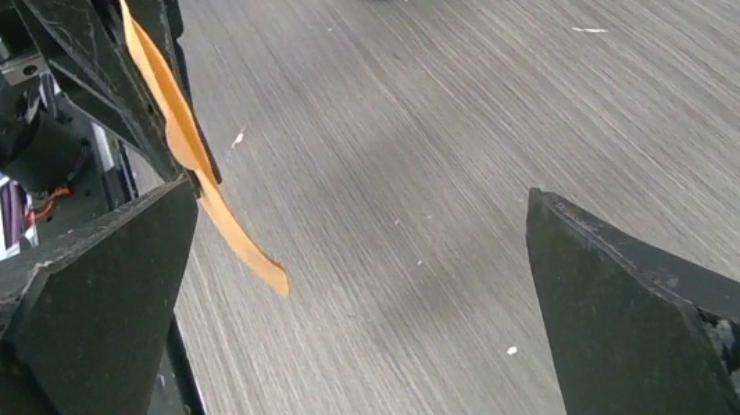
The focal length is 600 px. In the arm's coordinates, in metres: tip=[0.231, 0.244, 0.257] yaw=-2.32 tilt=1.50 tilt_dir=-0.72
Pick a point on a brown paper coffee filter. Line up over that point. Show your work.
Brown paper coffee filter: at (186, 149)
Where the gripper would land: (498, 398)
Gap right in the image ≈ -0.076 m
Gap up in the image ≈ 0.047 m
Image right, in the arm's axes = (cos(yaw), sin(yaw)) = (cos(-2.32), sin(-2.32)) = (-0.681, -0.732)
Image up, in the arm's axes = (-sin(yaw), cos(yaw)) = (0.732, -0.681)
Move = gap right × image right + gap up × image up = -0.076 × (-0.681, -0.732) + 0.047 × (0.732, -0.681) = (0.086, 0.024) m
New position = tip + move = (0.231, 0.244) + (0.086, 0.024) = (0.317, 0.268) m
Length of the move = √(0.086² + 0.024²) = 0.089 m
Lined up already (within 0.02 m)? 0.089 ≥ 0.02, so no
